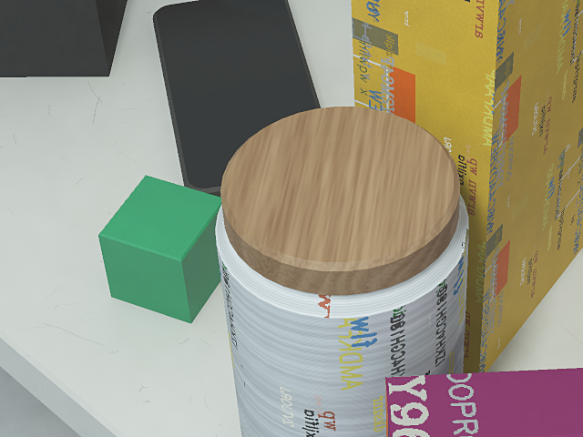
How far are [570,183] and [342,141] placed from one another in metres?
0.13

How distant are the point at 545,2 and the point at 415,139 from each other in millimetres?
63

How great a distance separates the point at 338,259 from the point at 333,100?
0.27 meters

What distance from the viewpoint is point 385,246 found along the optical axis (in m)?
0.46

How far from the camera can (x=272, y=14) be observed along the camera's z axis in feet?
2.48

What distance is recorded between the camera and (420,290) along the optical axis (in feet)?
1.54

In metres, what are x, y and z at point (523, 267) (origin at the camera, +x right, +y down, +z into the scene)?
(0.092, 0.019, 0.577)

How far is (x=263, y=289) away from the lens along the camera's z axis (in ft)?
1.55

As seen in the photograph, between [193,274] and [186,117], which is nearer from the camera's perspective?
[193,274]

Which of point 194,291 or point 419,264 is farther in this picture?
point 194,291

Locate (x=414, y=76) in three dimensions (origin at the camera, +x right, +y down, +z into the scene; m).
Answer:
(0.042, -0.049, 0.499)

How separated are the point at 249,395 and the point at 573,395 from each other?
121 mm

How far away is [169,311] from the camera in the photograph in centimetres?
61.8

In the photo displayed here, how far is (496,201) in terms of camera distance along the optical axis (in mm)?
522

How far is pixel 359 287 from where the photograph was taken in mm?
459

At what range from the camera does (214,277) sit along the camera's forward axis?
0.63 meters

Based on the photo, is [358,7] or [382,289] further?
[358,7]

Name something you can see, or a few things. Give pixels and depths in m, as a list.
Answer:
- phone [228, 78]: 0.721 m
- jar [339, 269]: 0.453 m
